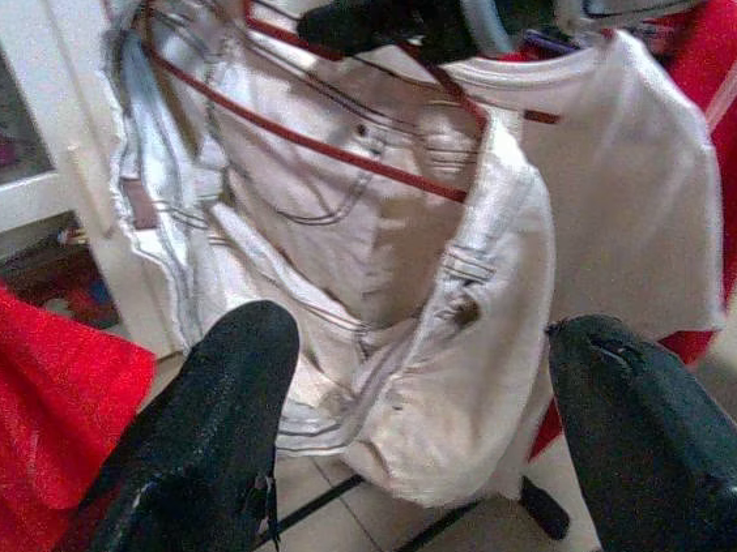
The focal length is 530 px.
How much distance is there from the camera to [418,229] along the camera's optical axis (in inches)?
14.31

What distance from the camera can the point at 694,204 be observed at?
308 millimetres

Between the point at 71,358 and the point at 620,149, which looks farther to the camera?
the point at 620,149

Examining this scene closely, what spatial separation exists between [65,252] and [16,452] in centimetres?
77.4

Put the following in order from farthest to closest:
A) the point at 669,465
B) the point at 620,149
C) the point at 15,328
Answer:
the point at 620,149, the point at 15,328, the point at 669,465

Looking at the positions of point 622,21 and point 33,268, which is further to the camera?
point 33,268

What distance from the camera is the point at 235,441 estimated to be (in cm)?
7.0

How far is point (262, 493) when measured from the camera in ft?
0.263

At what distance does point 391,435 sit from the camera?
16.19 inches

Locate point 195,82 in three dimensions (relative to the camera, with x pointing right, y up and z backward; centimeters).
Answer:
(-12.0, 13.4, -37.3)

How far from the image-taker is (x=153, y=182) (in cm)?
38.1

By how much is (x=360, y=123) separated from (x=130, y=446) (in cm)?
30.7

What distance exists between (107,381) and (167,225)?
19.8 centimetres

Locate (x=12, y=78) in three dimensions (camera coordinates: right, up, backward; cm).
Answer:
(-43.6, 24.2, -66.3)

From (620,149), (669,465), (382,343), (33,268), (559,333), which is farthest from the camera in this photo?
(33,268)

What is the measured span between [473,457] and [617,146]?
0.763ft

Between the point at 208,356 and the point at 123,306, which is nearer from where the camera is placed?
the point at 208,356

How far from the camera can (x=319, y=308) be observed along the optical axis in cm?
46.0

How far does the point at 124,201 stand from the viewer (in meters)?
0.363

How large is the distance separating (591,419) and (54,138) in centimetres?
78.8

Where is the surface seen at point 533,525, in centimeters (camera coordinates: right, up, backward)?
(27.2, -41.1, -86.2)

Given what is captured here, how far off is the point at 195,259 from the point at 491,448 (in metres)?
0.260

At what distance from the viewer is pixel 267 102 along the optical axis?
37.4cm
